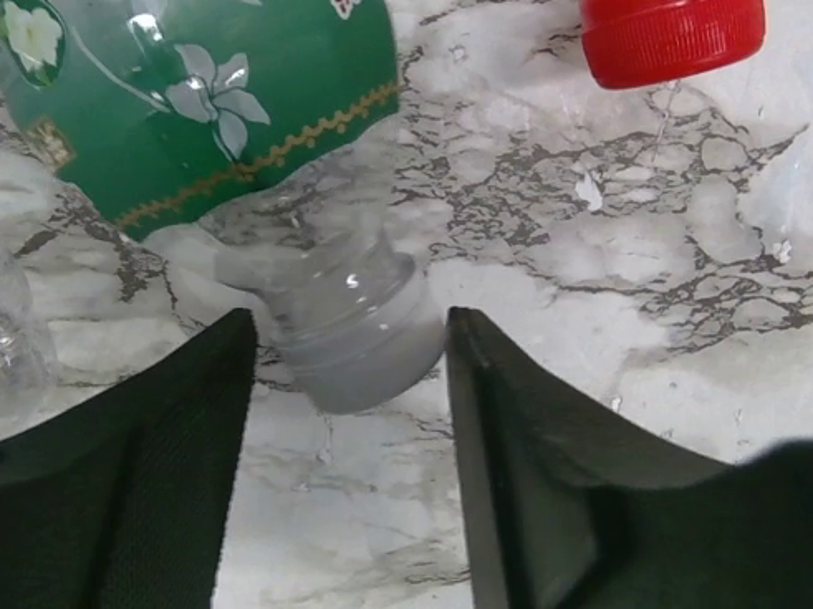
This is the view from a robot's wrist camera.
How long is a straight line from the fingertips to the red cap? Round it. 8 cm
